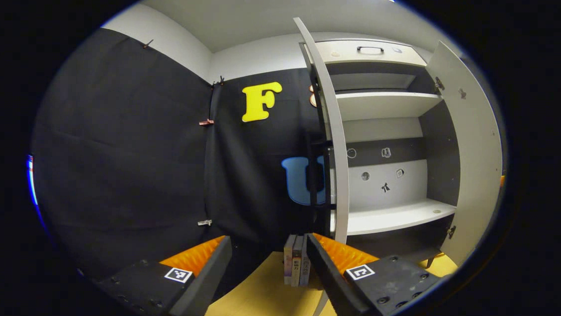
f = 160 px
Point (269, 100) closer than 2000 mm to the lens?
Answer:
yes
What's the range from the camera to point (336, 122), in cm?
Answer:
19.4 cm
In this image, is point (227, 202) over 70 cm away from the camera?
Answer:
yes
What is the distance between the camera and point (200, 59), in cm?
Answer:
129.0 cm
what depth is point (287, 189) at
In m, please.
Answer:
0.943 m
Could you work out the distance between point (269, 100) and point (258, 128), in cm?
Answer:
23.7 cm
